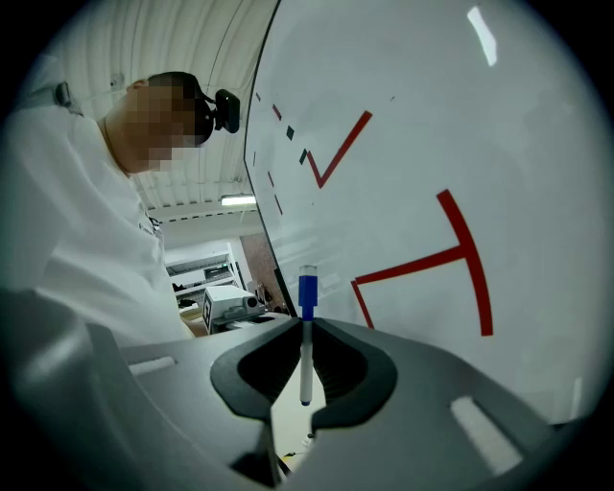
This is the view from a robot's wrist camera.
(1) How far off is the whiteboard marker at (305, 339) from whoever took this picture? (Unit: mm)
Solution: 104 mm.
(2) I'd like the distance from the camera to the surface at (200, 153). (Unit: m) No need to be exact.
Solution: 1.37 m.
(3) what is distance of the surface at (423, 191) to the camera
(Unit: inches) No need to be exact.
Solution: 4 in.
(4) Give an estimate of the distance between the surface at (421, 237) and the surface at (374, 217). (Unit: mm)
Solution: 51 mm.
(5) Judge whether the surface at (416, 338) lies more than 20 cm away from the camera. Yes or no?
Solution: No.
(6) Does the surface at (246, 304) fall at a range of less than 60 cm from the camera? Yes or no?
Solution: Yes.
